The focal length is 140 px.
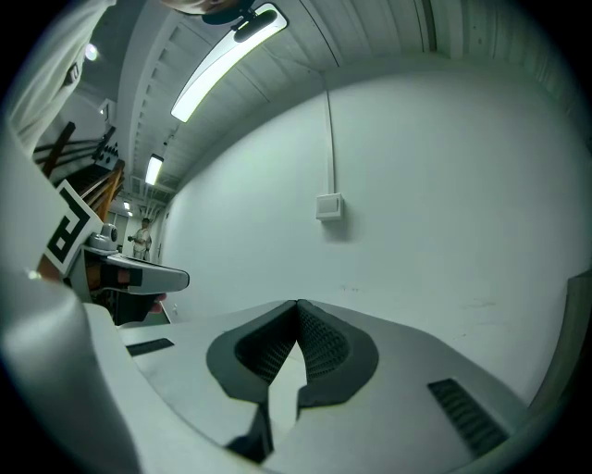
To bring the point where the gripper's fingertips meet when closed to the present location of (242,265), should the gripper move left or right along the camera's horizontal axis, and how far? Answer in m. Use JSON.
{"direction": "left", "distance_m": 0.287}

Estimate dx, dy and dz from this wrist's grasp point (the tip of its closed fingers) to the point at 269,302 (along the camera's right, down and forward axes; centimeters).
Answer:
(-11.2, 25.5, 46.6)

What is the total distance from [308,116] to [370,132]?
0.45 m

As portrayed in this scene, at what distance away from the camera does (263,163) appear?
843 mm

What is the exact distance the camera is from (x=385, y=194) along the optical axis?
1.400 feet

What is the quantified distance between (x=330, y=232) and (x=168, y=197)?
481.5 cm

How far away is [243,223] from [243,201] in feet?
0.52

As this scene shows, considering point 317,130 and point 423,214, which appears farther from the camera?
point 317,130

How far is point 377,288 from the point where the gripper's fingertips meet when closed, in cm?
39.4

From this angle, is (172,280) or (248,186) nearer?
(172,280)

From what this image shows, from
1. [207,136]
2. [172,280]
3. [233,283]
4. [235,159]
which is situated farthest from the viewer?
[207,136]

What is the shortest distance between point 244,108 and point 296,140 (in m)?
1.15

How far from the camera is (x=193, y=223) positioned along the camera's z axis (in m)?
1.34

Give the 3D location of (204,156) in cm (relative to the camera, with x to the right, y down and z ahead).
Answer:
(-144.0, -118.8, 181.0)

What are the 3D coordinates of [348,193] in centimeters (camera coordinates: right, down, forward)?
(19.6, -14.9, 50.1)

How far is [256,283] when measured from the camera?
640mm

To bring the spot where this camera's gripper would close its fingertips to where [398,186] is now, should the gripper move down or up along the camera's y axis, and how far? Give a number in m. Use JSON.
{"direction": "up", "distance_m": 0.211}

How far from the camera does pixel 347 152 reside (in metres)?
0.54

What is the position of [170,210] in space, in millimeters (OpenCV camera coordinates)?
(-2946, -512, 2601)

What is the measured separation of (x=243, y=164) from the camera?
38.84 inches

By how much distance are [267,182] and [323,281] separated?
1.972ft

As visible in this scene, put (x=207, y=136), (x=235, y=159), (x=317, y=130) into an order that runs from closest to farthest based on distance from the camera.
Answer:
1. (x=317, y=130)
2. (x=235, y=159)
3. (x=207, y=136)

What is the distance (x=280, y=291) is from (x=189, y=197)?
6.732 feet

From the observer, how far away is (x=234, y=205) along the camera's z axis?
0.91m

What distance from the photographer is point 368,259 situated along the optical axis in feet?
1.36

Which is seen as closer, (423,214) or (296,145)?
(423,214)

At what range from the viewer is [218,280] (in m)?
0.83
